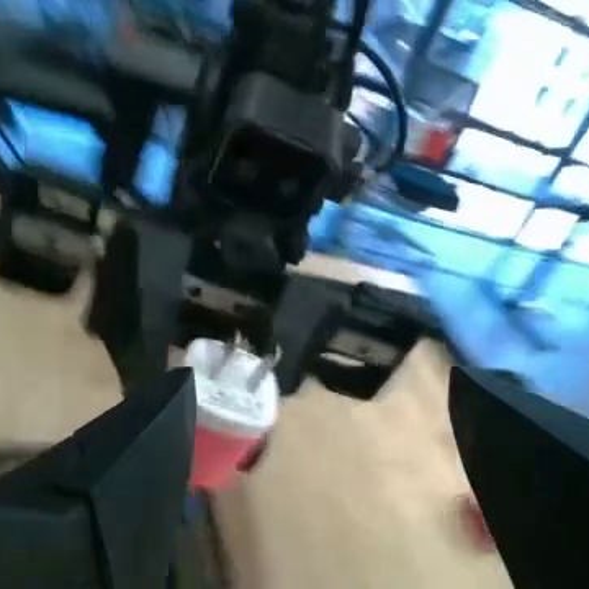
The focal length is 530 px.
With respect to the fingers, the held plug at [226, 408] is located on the left.
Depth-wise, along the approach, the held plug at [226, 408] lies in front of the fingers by 2.9 cm.
